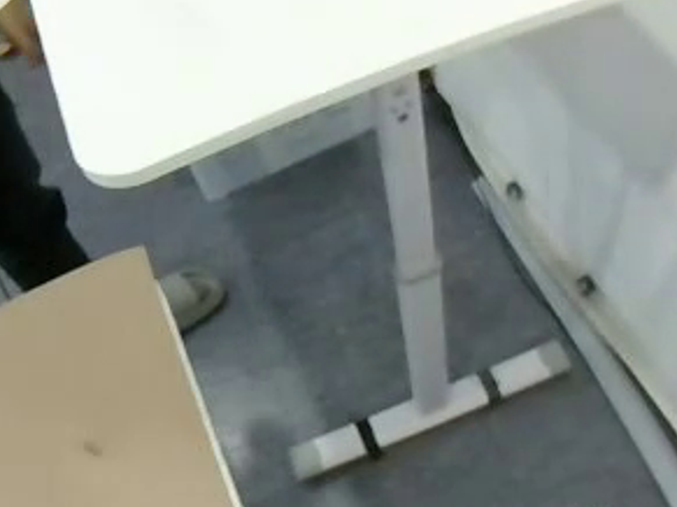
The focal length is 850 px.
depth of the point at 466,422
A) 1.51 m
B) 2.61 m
A) 1.51 m

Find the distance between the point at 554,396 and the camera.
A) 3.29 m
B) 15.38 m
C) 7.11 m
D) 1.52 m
D) 1.52 m

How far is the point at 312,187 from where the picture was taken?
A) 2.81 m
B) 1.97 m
B) 1.97 m

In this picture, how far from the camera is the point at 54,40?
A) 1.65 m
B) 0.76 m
B) 0.76 m

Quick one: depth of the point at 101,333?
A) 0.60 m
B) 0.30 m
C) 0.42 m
A) 0.60 m

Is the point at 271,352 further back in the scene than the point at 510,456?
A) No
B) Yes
B) Yes

